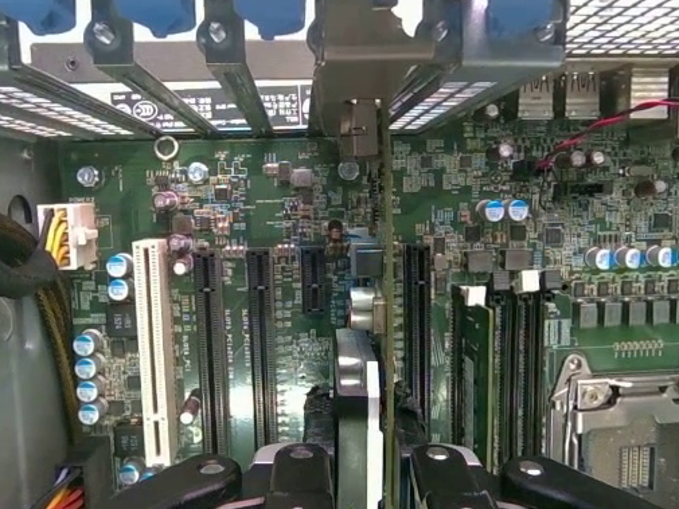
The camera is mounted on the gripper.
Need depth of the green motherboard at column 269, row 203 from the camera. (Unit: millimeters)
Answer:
roughly 206 millimeters
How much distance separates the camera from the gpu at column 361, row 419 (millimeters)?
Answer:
roughly 134 millimeters
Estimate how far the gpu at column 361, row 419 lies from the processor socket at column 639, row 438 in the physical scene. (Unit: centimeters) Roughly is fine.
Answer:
roughly 16 centimeters
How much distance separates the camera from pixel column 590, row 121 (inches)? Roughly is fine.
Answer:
roughly 8 inches
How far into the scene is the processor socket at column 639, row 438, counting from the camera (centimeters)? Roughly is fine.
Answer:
roughly 22 centimeters
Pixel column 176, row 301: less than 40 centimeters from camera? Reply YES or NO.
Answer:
YES
